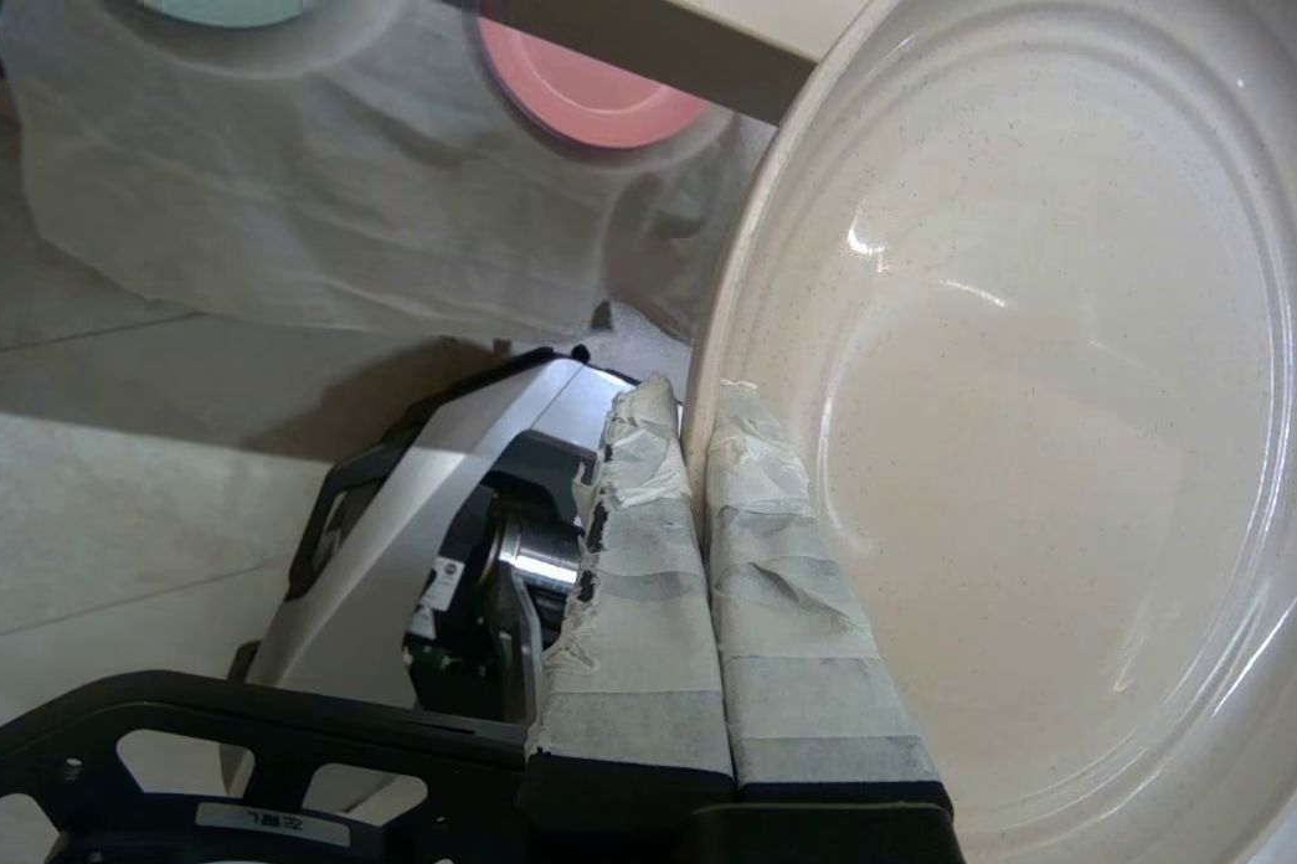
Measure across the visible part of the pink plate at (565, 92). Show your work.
Actual size: about 13.7 cm
Endpoints: (490, 65), (674, 133)
Apparent size = sqrt((674 - 490)^2 + (133 - 65)^2) = 196 px
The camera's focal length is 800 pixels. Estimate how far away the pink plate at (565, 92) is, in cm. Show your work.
Depth = focal length * actual size / apparent size = 800 * 13.7 / 196 = 55.9 cm
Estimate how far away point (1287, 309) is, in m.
0.186
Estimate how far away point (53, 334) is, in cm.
87.1
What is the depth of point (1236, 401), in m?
0.191
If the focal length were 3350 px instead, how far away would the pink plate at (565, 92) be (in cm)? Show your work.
Depth = focal length * actual size / apparent size = 3350 * 13.7 / 196 = 234.2 cm
